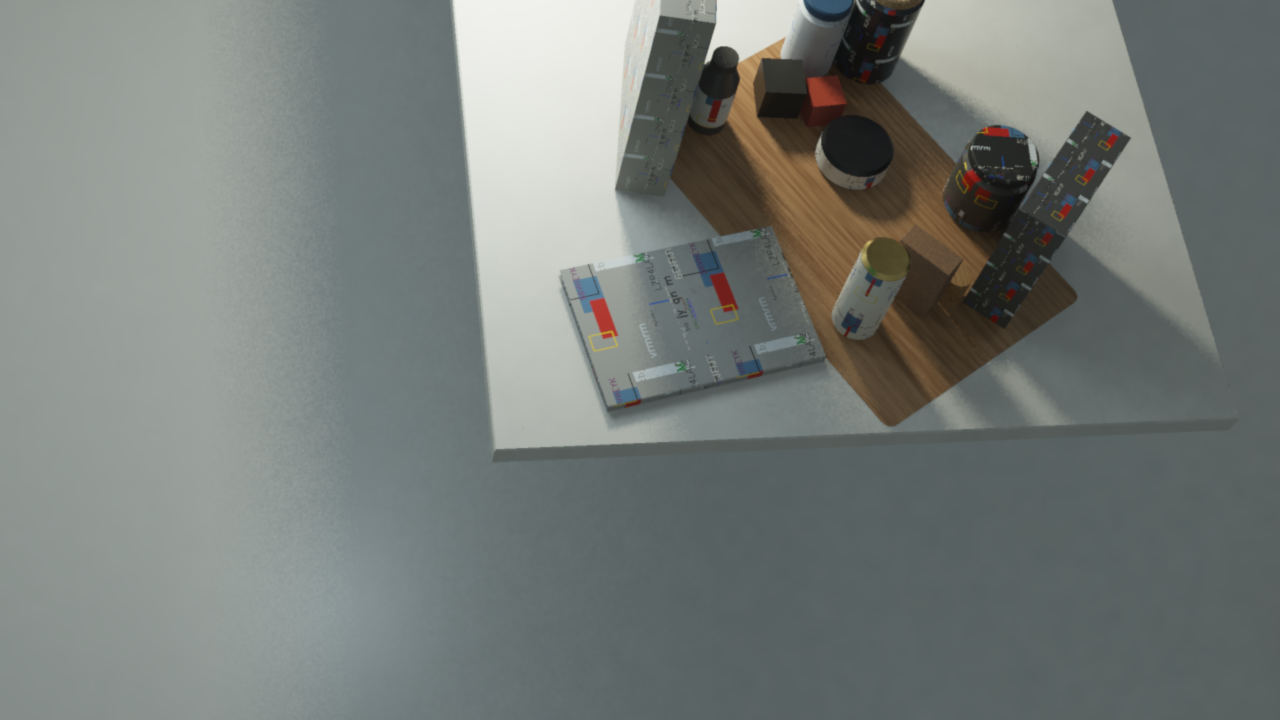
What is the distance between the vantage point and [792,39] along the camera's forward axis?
82.77 inches

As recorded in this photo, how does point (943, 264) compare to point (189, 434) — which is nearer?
point (943, 264)

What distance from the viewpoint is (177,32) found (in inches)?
116.73

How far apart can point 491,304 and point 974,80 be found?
2.195ft

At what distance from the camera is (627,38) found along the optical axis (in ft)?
6.889

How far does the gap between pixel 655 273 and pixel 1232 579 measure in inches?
50.21

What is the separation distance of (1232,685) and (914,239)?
1.131m

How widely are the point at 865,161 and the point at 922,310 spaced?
0.187 metres

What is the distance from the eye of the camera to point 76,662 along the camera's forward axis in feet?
8.051

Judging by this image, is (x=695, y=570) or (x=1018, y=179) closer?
(x=1018, y=179)

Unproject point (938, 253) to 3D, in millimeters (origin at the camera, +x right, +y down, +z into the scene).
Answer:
(317, -113, 1943)

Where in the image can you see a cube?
(779, 88)

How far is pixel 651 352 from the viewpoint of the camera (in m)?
1.927

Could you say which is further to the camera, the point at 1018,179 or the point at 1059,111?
the point at 1059,111

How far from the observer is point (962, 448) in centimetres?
282.2

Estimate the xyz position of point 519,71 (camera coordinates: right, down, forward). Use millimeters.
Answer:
(-138, -329, 2089)

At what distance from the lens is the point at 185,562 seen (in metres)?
2.544

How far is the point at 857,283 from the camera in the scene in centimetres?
190.3

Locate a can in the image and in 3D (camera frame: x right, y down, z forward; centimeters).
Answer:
(871, 288), at (23.9, -7.4, 189.1)
